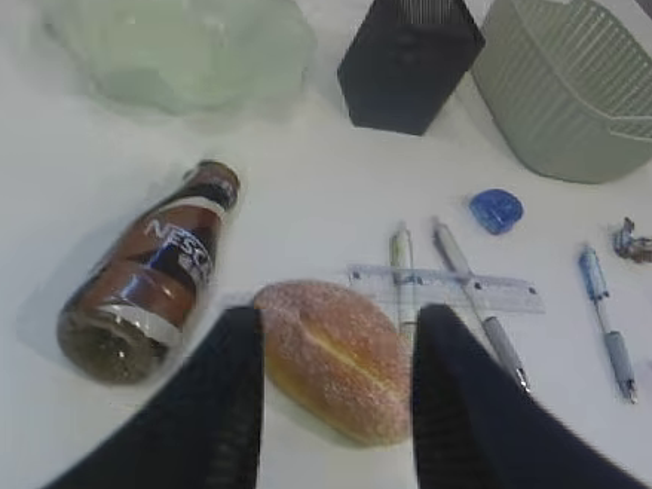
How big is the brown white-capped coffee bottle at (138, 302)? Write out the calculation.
True size ≈ 14.7 cm
Edges: (84, 369), (238, 182)
Size in pixels = √((238 - 84)² + (369 - 182)²) = 242 px
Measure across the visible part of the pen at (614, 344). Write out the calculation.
True size ≈ 13.3 cm
Edges: (584, 248), (633, 401)
Size in pixels = √((633 - 584)² + (401 - 248)²) = 161 px
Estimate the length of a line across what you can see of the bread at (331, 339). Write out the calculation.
True size ≈ 7.6 cm
Edges: (331, 284), (331, 425)
Size in pixels = 425 - 284 = 141 px
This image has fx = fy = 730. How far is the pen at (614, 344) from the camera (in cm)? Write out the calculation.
Depth = focal length × true size / size in pixels = 730 × 13.3 / 161 = 60.3 cm
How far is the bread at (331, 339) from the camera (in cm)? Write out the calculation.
Depth = focal length × true size / size in pixels = 730 × 7.6 / 141 = 39.3 cm
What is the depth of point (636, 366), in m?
0.565
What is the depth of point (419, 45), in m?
0.573
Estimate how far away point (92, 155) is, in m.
0.491
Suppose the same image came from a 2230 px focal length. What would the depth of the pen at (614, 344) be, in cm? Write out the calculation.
Depth = focal length × true size / size in pixels = 2230 × 13.3 / 161 = 184.2 cm
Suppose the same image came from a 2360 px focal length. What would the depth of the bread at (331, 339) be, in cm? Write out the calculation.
Depth = focal length × true size / size in pixels = 2360 × 7.6 / 141 = 127.2 cm
